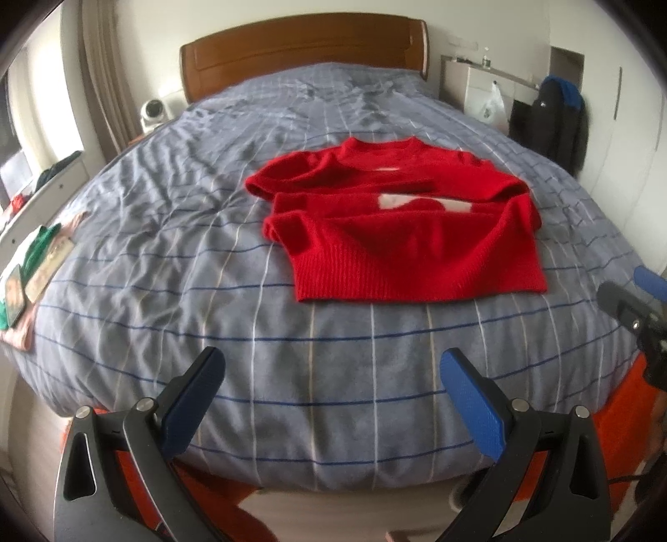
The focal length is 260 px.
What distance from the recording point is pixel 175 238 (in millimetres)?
282

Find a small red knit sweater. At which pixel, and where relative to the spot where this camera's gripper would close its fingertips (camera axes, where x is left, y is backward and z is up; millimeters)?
(396, 225), offset (-62, -105, 83)

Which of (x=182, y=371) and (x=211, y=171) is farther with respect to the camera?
(x=211, y=171)

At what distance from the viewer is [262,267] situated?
9.39 inches

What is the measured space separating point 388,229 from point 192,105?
1.812 m

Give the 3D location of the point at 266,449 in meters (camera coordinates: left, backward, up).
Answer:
(0.049, -0.159, -0.131)

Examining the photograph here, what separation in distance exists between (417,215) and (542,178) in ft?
1.419

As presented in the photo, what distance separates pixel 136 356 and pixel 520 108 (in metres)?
2.145

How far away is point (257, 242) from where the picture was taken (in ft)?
0.857

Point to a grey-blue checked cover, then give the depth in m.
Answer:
[209, 250], 0.260 m

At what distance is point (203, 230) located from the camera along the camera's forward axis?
287mm

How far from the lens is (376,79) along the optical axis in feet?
3.712

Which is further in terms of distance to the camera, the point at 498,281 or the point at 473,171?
the point at 473,171

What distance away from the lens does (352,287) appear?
0.204 m

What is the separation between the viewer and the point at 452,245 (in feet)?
0.759

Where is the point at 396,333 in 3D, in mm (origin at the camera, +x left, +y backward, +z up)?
(-51, -196, -44)

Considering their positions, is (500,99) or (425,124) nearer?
(425,124)

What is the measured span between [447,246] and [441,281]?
0.041 meters

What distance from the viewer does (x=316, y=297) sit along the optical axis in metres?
0.208
